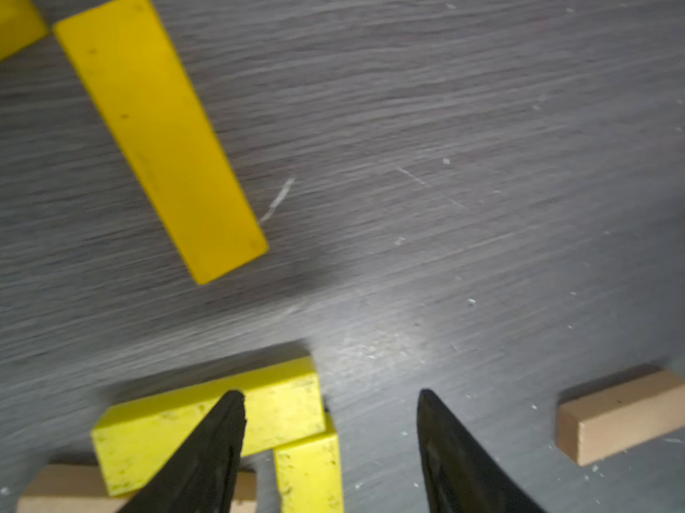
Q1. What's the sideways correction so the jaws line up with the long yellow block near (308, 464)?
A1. left by 0.6 centimeters

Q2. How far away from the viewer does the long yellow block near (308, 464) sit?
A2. ~12.7 centimeters

